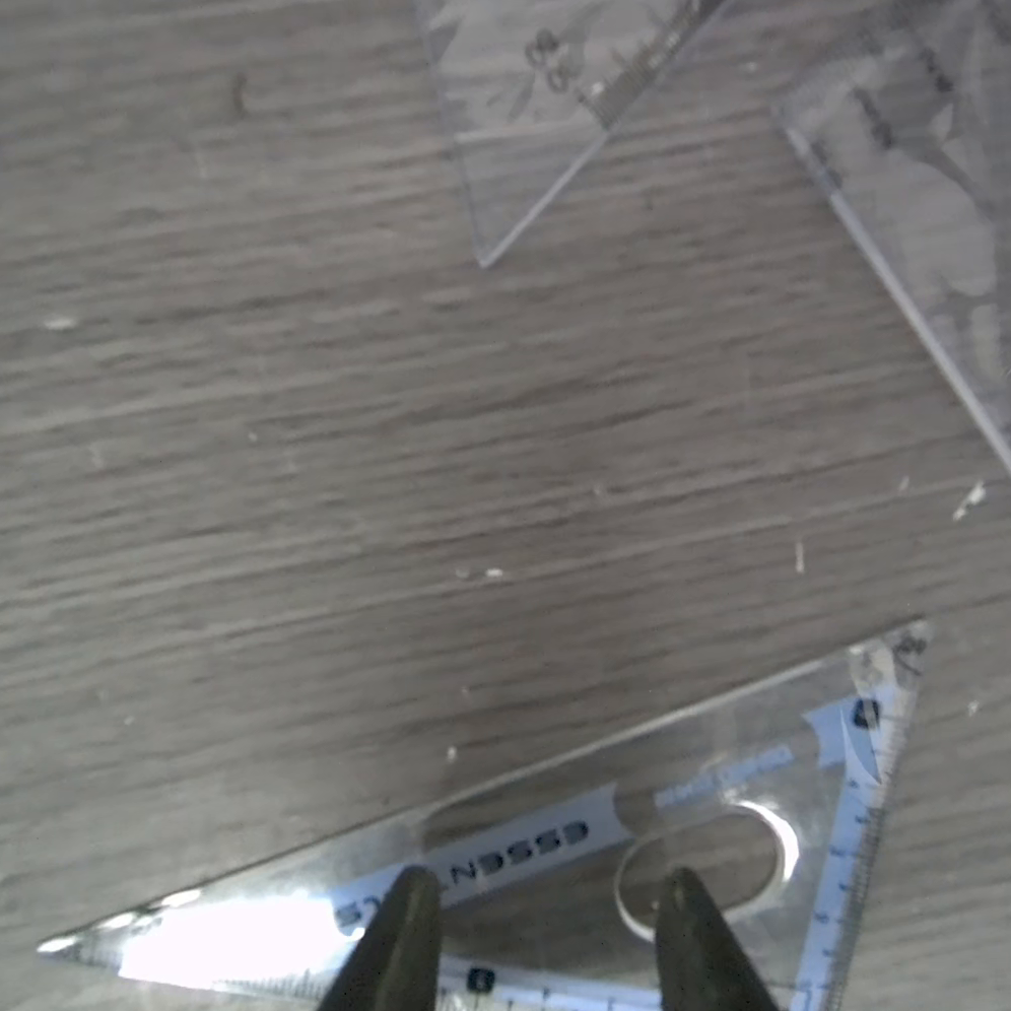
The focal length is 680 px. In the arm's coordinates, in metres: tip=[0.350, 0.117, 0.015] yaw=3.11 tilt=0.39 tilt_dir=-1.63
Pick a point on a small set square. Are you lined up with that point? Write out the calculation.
Small set square: pixel (544, 834)
Going straight down, the gripper lands at: (571, 879)
Error right in the picture ~ -0.004 m
Error up in the picture ~ 0.007 m
Picture right, in the arm's axes = (cos(yaw), sin(yaw)) = (cos(3.11), sin(3.11)) = (-1.000, 0.032)
Picture up, in the arm's axes = (-sin(yaw), cos(yaw)) = (-0.032, -1.000)
Move = error right * picture right + error up * picture up = -0.004 * (-1.000, 0.032) + 0.007 * (-0.032, -1.000) = (0.004, -0.007) m
Goal = tip + move = (0.350, 0.117) + (0.004, -0.007) = (0.354, 0.110) m
Distance to move = sqrt(0.004**2 + (-0.007)**2) = 0.008 m
Lined up (within 0.02 m)? 0.008 < 0.02, so yes
